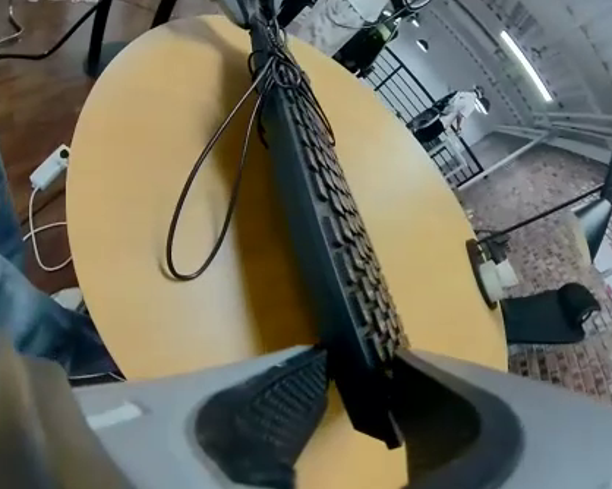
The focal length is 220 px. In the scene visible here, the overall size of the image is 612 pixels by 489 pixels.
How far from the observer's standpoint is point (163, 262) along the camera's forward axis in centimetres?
11.7

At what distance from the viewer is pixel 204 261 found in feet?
0.43

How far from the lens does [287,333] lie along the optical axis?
13.9cm

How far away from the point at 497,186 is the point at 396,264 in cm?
429.1

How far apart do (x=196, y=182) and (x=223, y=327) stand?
97 mm

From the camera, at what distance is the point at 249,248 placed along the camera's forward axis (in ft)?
0.50

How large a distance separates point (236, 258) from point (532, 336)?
4.011ft

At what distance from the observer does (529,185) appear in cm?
214.8

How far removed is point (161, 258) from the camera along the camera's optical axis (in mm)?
118

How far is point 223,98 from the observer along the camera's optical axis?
0.664 ft

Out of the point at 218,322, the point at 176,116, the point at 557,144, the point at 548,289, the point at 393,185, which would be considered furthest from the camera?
the point at 557,144

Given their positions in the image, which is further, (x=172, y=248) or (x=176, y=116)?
(x=176, y=116)

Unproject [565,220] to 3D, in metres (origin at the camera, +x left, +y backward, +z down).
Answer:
(-2.521, -1.245, -0.236)

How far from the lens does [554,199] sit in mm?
1546

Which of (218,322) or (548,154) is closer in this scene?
(218,322)

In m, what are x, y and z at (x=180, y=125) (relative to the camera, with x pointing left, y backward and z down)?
(0.103, -0.160, -0.092)

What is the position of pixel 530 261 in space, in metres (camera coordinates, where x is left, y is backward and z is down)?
(-2.032, -1.379, 0.174)

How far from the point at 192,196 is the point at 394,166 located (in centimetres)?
39.9

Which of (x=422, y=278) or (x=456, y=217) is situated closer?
(x=422, y=278)

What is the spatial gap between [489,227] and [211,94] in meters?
3.29

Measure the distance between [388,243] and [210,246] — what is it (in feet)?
0.67

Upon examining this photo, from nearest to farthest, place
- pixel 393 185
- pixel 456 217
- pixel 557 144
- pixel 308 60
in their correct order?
pixel 393 185
pixel 308 60
pixel 456 217
pixel 557 144

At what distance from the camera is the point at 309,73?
384 mm
